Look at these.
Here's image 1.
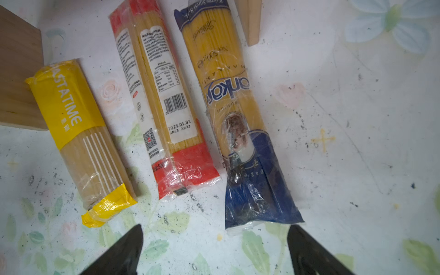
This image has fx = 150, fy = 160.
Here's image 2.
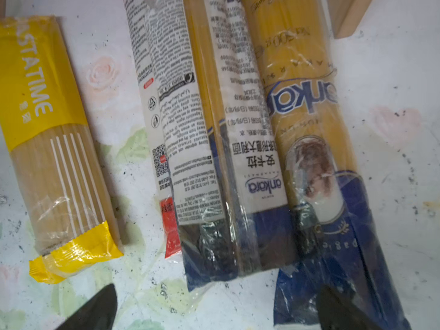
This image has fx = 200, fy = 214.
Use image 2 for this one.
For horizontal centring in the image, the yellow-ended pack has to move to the right.
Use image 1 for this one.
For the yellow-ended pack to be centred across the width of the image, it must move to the right.
